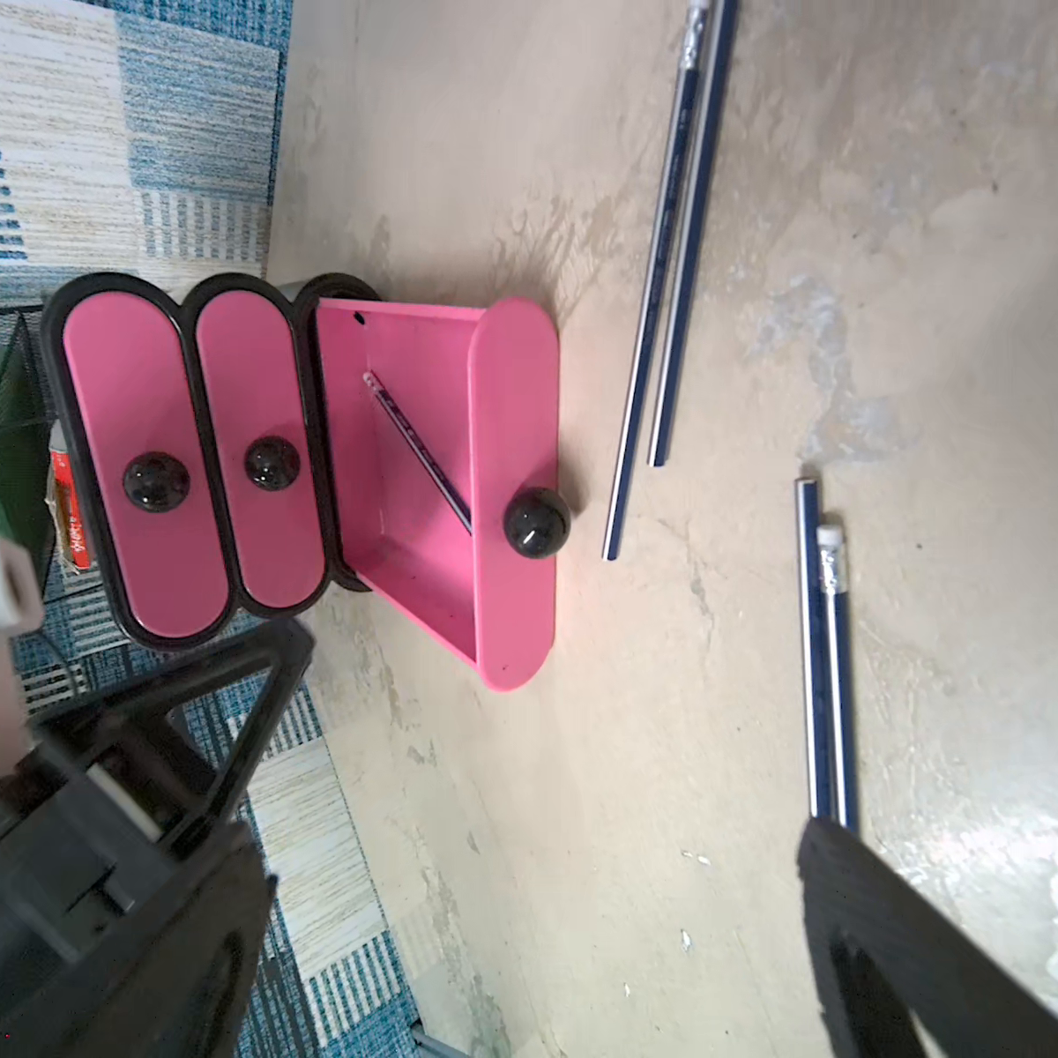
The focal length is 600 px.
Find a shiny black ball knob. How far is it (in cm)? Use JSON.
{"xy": [537, 516], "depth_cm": 26.3}
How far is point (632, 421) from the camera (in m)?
0.242
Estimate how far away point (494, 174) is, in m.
0.286
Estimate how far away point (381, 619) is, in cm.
53.5
